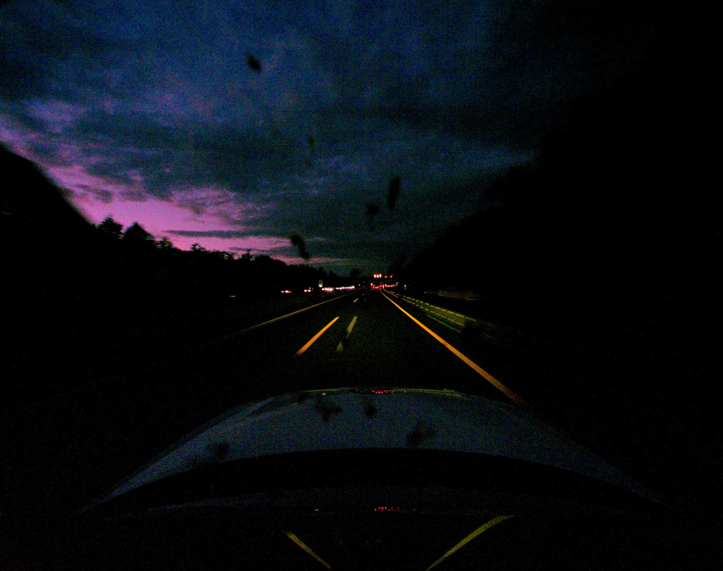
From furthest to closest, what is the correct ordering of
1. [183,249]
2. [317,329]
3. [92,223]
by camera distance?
1. [183,249]
2. [92,223]
3. [317,329]

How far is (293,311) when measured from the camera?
1625cm

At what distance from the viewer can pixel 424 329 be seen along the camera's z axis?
9.09m

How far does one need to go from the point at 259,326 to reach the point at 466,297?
518 inches

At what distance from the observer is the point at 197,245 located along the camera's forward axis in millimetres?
70476

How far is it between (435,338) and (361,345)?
216 cm

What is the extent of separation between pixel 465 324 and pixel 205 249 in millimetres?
87216

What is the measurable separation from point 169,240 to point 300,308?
52815 mm

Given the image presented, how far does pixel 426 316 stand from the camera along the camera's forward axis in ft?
40.8

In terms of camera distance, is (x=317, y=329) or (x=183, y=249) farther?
(x=183, y=249)

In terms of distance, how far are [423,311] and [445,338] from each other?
7570 mm

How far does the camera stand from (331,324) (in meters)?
10.6

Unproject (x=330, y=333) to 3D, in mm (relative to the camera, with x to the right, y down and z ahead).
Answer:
(-1174, 1563, 8703)

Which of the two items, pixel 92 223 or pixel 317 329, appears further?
pixel 92 223

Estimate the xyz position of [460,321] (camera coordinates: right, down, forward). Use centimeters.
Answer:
(319, 126, 915)

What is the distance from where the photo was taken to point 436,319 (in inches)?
447

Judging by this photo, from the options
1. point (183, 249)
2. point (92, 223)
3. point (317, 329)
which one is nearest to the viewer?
point (317, 329)

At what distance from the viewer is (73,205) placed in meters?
9.92

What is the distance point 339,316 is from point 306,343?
6161 millimetres

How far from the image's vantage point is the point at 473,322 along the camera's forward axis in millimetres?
7939

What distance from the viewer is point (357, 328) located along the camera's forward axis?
9549mm

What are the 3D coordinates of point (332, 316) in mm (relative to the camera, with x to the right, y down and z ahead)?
(-1725, 1579, 13484)
